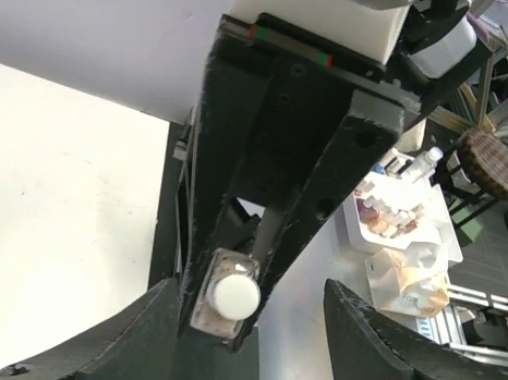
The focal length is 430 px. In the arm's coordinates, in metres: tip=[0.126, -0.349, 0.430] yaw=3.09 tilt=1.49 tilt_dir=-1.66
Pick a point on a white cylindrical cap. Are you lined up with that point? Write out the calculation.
White cylindrical cap: at (234, 294)
Going straight down, the gripper lands at: (249, 288)
Gap right in the image ≈ -0.005 m
Gap up in the image ≈ -0.002 m
Image right, in the arm's axes = (cos(yaw), sin(yaw)) = (cos(3.09), sin(3.09)) = (-0.999, 0.052)
Image up, in the arm's axes = (-sin(yaw), cos(yaw)) = (-0.052, -0.999)
Move = gap right × image right + gap up × image up = -0.005 × (-0.999, 0.052) + (-0.002) × (-0.052, -0.999) = (0.005, 0.002) m
Target = tip + move = (0.126, -0.349) + (0.005, 0.002) = (0.131, -0.347) m
Distance to move = √(0.005² + 0.002²) = 0.005 m
Lined up (within 0.02 m)? 0.005 < 0.02, so yes
